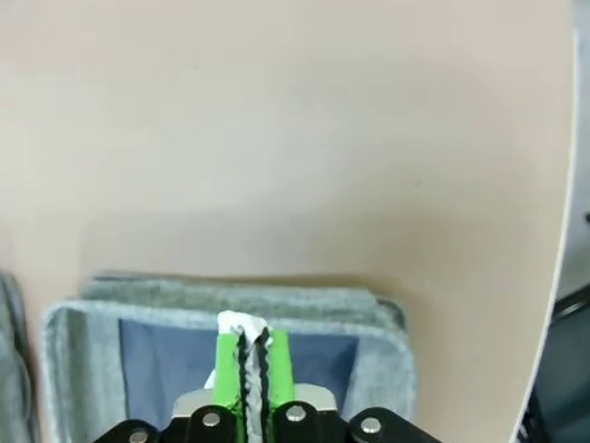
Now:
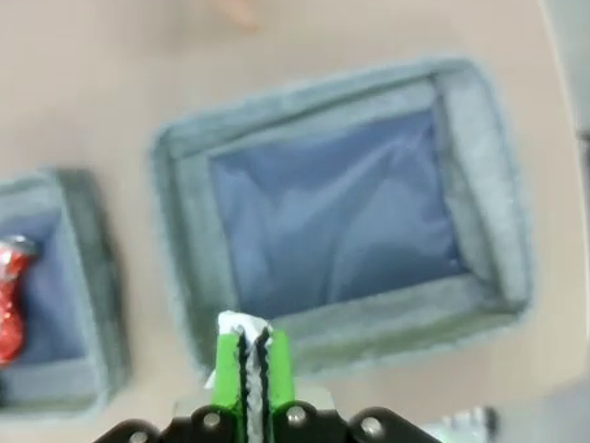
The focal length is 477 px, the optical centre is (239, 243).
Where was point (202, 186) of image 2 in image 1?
[108, 336]
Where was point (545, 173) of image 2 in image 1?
[475, 415]
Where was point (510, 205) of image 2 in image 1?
out of view
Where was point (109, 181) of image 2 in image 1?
[33, 294]
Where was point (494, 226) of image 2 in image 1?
out of view
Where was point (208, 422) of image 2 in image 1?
on the gripper
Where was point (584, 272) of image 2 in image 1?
out of view
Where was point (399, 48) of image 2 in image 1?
[354, 249]
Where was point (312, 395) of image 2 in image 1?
on the gripper
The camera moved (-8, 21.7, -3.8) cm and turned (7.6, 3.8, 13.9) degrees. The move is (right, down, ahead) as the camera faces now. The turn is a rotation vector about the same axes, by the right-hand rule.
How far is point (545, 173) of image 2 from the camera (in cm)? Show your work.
Match in image 1: (475, 415)
Lens distortion: too large to triangulate
Depth ≈ 39.7 cm
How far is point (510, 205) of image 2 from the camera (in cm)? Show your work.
Match in image 1: out of view, so can't triangulate
Depth ≈ 33.2 cm
